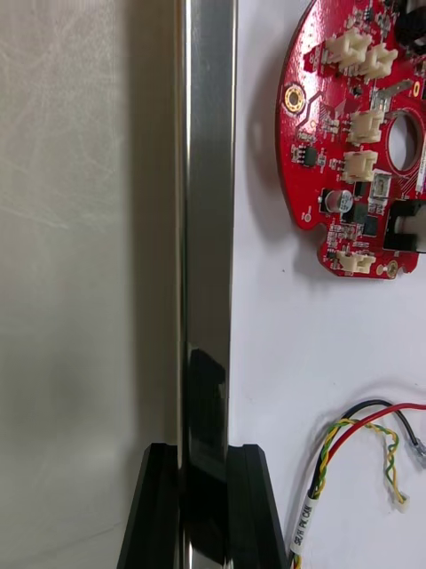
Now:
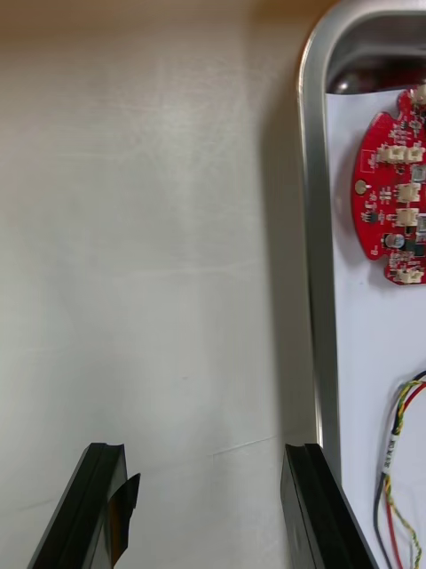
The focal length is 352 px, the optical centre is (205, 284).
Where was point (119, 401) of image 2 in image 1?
[48, 426]
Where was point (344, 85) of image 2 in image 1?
out of view
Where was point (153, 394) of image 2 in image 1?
[108, 413]
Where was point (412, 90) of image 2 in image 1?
out of view
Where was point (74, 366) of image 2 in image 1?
out of view
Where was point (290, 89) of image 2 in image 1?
out of view
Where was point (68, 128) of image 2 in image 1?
out of view
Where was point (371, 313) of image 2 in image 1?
[404, 305]
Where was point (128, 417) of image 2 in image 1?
[62, 451]
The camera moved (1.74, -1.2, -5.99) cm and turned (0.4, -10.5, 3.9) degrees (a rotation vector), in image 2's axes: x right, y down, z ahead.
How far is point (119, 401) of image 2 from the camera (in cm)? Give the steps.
In image 1: (48, 426)
Lens distortion: small
Corrected for the turn = (48, 426) rotated by (-0.4, 10.5, -3.9) degrees = (129, 428)
Parallax in y = 428 - 401 = 27 px
Pixels from centre = 428 - 284 = 144 px
Depth = (focal length · move down - pixels from centre · move ahead) / parallax = (352 · (-1.2) - 144 · (-5.99)) / 27 = (-422.4 - (-862.56)) / 27 = 440.16 / 27 = 16.3 cm
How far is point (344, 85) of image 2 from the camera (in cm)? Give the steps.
In image 1: out of view, so can't triangulate
Depth ≈ 16.1 cm
